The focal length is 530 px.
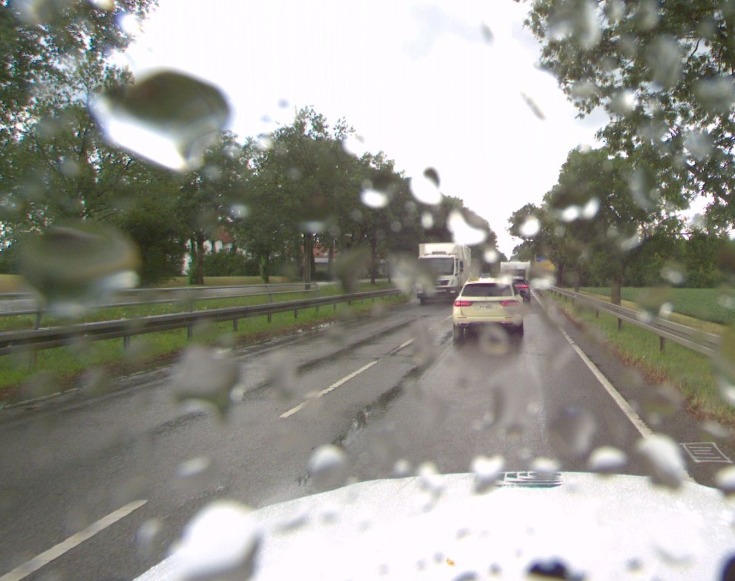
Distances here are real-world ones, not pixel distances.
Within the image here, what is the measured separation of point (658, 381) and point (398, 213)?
46029 millimetres

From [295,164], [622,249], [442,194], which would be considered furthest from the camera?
[442,194]

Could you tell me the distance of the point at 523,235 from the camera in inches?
2492

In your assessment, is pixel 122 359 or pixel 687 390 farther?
pixel 122 359

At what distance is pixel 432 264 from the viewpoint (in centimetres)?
3199

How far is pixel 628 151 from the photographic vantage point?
12.5 m

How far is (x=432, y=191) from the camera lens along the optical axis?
193 feet

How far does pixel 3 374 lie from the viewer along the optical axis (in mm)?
9647

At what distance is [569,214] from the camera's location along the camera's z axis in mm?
25056

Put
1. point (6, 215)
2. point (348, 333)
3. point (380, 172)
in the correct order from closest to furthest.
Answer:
point (348, 333) → point (6, 215) → point (380, 172)

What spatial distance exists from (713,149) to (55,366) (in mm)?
13427

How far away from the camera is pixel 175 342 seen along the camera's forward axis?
12811 millimetres

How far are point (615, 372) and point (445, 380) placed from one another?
259 cm

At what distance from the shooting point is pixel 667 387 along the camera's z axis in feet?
19.6

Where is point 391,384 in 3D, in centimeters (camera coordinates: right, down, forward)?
(41, 130, 765)

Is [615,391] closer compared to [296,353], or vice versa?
[615,391]

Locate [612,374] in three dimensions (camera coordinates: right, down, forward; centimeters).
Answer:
(366, 128, 736)

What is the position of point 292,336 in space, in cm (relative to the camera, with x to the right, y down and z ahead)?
(-172, 118, 1488)

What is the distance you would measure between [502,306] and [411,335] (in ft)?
8.94

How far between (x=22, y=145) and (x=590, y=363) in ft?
118

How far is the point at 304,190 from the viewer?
36.7 m

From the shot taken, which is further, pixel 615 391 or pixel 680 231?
pixel 680 231

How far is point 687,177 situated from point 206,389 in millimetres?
10504
